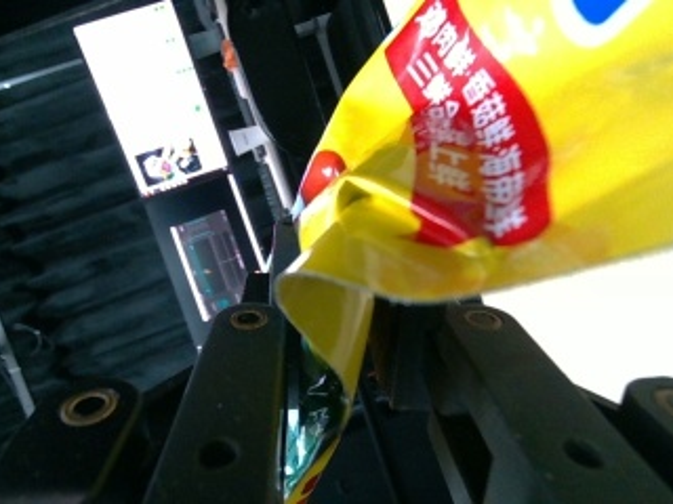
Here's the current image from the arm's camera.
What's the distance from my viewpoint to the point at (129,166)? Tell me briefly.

Looks like 1653 millimetres.

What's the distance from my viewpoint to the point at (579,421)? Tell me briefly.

Looks like 58 millimetres.

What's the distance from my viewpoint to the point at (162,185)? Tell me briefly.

Looks like 1672 millimetres.

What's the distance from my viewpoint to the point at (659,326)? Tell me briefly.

Looks like 323 millimetres.

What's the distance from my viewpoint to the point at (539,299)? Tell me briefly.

Looks like 456 millimetres.

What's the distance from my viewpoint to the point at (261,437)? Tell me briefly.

Looks like 54 millimetres.

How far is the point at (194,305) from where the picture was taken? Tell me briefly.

It's 1772 millimetres away.

